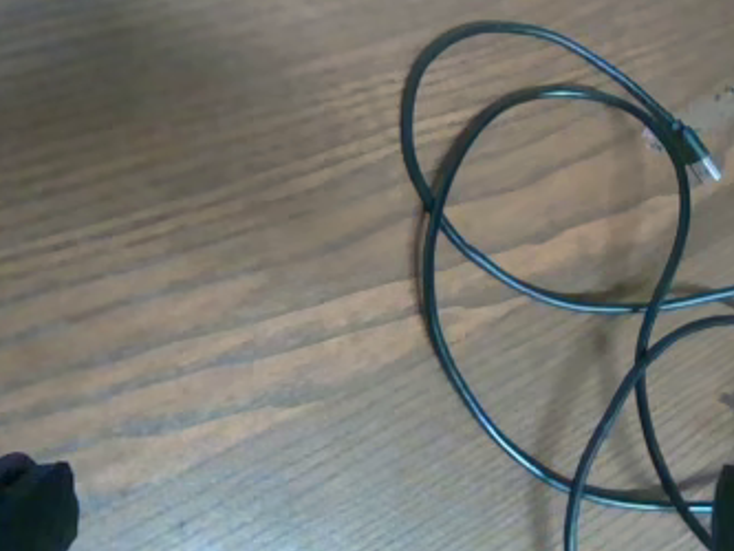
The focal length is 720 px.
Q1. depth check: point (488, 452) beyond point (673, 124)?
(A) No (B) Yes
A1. (A)

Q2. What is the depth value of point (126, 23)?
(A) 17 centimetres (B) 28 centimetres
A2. (B)

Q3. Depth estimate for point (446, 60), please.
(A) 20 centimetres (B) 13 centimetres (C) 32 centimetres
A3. (C)

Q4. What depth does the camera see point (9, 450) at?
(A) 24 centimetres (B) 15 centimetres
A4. (A)

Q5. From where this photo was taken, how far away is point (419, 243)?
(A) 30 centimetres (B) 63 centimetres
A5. (A)

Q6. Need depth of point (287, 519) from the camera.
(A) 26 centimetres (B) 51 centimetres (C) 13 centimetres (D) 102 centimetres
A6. (A)

